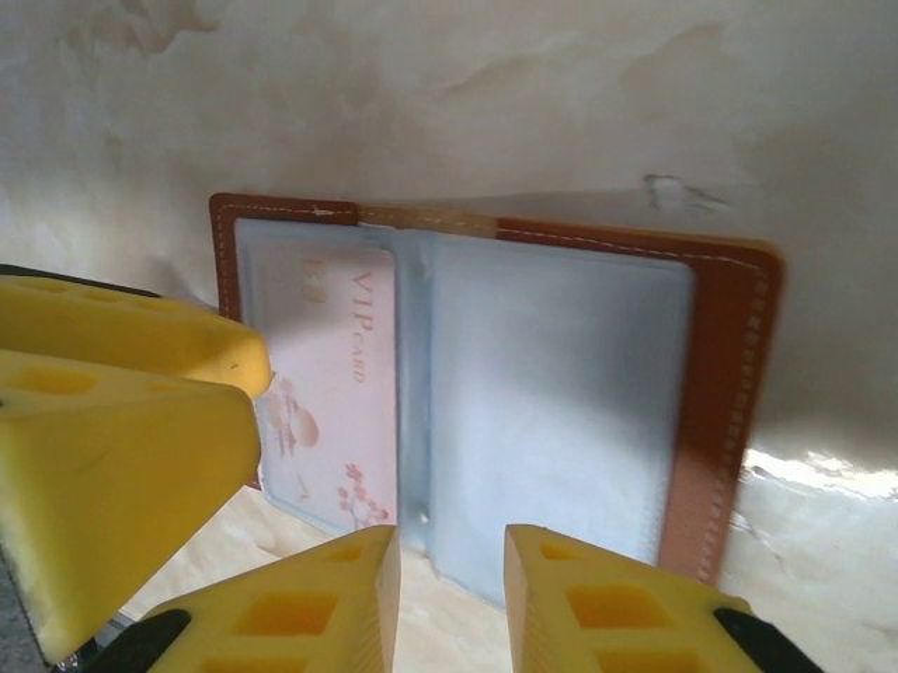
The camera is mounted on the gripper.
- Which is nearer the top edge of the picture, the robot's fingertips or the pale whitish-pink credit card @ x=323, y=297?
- the pale whitish-pink credit card @ x=323, y=297
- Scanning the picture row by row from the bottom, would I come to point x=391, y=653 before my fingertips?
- yes
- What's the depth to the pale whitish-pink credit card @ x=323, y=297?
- 0.156 m
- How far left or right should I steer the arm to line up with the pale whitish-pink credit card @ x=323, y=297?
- 0.036 m left
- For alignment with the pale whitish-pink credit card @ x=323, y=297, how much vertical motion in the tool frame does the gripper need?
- 0.016 m up
